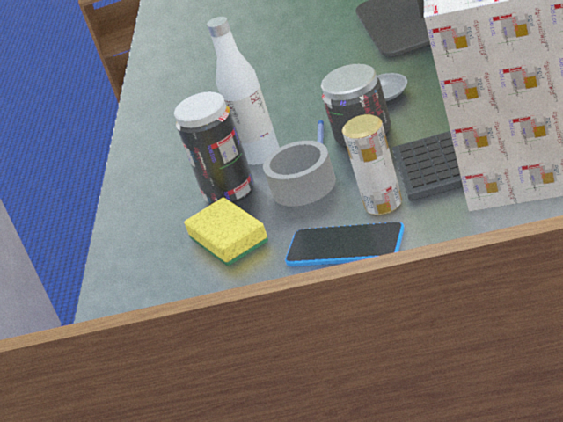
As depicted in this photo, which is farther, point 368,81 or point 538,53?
point 368,81

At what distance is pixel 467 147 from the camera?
5.175ft

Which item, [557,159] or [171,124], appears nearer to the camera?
[557,159]

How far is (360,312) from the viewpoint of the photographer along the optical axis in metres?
1.221

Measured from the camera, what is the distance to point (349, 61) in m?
2.069

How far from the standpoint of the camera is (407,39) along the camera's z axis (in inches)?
80.90

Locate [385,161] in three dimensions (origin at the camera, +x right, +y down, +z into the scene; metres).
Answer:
(0.138, -0.066, 1.640)

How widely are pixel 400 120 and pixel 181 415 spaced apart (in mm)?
729

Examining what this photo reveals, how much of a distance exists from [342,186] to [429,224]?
177mm

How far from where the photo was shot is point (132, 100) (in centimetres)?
216.7

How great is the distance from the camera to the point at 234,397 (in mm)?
1284

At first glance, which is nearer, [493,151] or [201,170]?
[493,151]

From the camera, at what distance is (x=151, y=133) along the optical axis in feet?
6.729

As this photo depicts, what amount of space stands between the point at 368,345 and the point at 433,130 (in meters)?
0.646

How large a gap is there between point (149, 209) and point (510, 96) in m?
0.601

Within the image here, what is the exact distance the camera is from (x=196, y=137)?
5.713 ft

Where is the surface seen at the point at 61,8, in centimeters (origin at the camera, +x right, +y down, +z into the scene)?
(-91.8, -84.5, 514.6)
